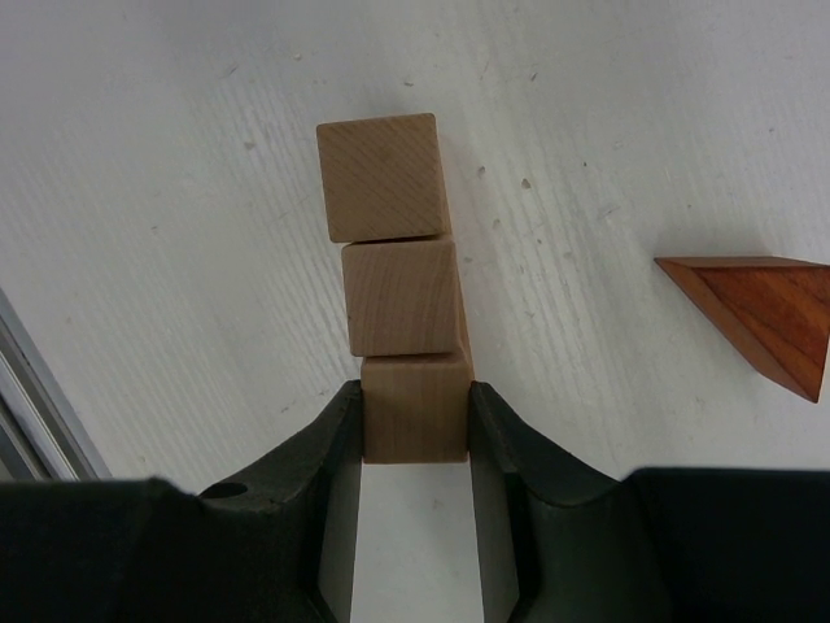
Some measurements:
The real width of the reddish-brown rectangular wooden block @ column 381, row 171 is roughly 29 mm.
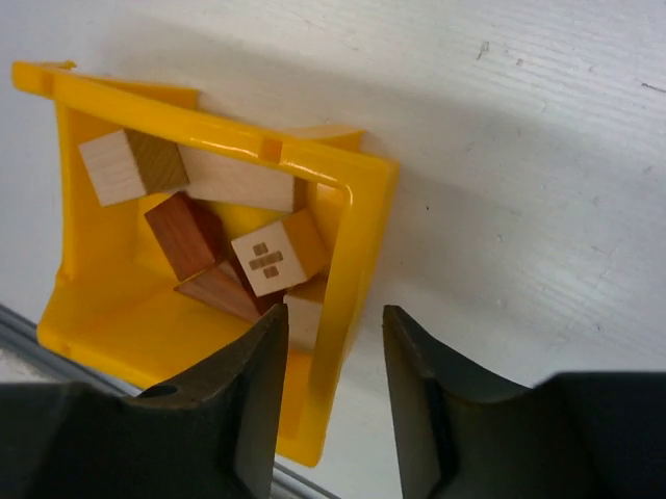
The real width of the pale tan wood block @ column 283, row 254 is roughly 39 mm.
